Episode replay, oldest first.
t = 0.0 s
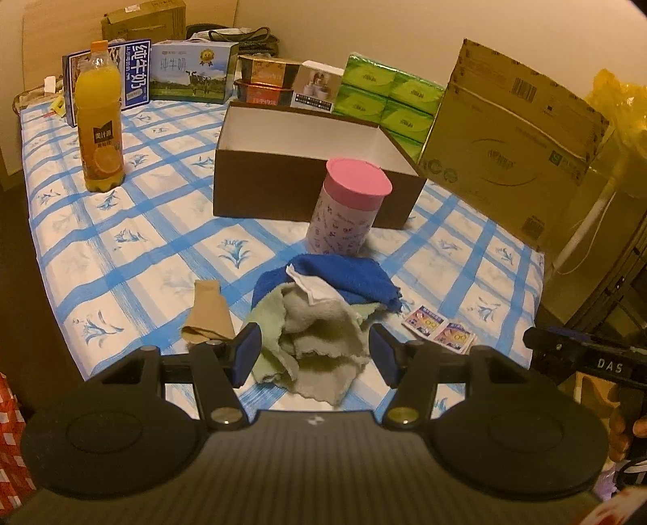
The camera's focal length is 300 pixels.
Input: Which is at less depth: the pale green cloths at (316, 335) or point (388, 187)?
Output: The pale green cloths at (316, 335) is closest.
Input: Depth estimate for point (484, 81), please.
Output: Close to 527 mm.
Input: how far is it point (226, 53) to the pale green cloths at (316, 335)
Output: Approximately 863 mm.
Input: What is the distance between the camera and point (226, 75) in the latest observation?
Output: That's 784 mm.
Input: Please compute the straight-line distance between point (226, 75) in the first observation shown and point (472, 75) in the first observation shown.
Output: Roughly 699 mm.
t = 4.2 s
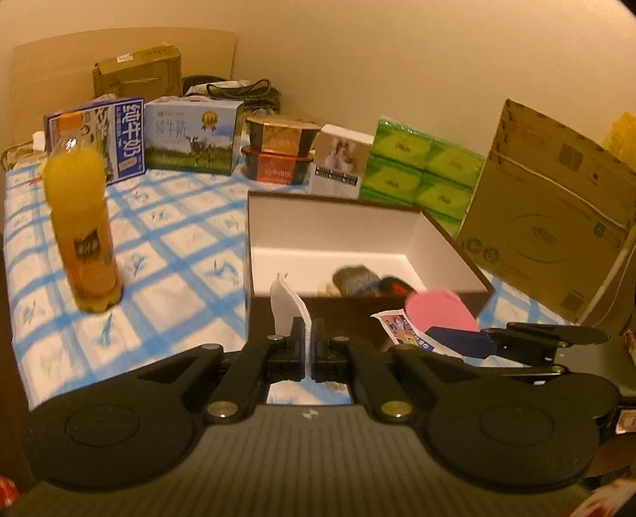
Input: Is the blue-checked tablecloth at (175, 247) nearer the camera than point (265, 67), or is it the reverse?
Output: Going with the blue-checked tablecloth at (175, 247).
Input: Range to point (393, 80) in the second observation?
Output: The depth is 1071 mm.
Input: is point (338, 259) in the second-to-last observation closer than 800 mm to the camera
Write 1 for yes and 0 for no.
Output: 1
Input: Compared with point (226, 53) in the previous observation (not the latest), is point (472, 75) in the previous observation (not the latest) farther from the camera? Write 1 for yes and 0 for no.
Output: 0
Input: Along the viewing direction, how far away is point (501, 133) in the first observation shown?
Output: The camera is 564 mm from point (501, 133) in the first observation shown.
